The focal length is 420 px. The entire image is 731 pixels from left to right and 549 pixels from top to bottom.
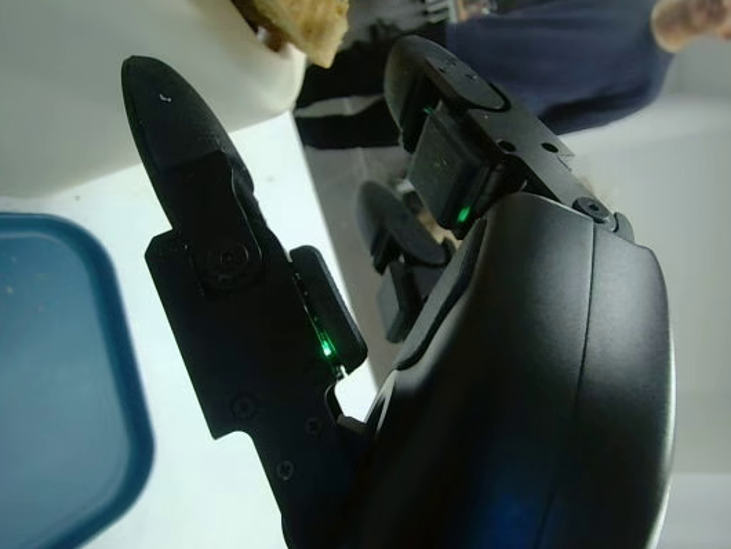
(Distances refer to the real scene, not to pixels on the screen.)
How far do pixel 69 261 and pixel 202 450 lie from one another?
0.524 feet

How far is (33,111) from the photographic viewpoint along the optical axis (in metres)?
0.160

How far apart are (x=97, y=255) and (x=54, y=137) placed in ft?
0.301

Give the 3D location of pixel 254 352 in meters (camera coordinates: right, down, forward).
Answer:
(-0.019, 0.013, 0.072)

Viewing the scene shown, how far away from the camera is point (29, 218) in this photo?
0.215 m

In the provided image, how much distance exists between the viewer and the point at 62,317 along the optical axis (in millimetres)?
229

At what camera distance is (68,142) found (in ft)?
0.573

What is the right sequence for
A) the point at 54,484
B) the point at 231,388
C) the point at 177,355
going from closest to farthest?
the point at 231,388
the point at 54,484
the point at 177,355

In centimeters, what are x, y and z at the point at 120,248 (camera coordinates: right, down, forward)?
(-15.3, -1.6, 26.6)

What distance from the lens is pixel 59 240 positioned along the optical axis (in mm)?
233

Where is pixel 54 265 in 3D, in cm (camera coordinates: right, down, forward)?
(-16.7, -0.5, 22.9)

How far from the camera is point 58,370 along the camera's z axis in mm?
223

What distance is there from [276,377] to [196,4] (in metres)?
0.121

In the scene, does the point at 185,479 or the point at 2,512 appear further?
the point at 185,479

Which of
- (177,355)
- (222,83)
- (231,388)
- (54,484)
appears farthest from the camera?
(177,355)

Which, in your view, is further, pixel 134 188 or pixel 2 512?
pixel 134 188

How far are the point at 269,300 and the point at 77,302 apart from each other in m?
0.219

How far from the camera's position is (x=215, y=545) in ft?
1.003

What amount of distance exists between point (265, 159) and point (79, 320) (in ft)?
0.880

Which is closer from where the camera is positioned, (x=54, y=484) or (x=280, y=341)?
(x=280, y=341)

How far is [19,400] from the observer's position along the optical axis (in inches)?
8.07

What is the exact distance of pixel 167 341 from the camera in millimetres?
291

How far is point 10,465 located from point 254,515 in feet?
0.671
